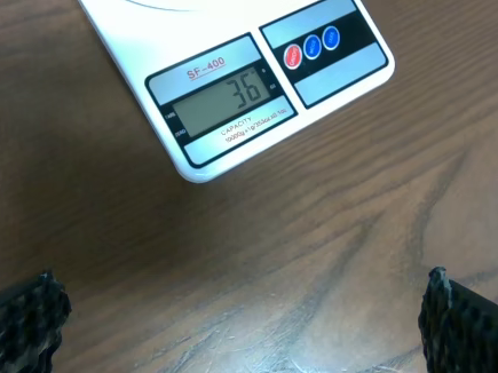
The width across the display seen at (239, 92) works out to 2.0 cm.
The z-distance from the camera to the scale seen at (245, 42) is 21.0 cm.
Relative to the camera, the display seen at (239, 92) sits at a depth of 20.4 cm.
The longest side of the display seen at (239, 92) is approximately 5.1 cm.
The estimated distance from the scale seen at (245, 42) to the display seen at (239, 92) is 3.0 cm.
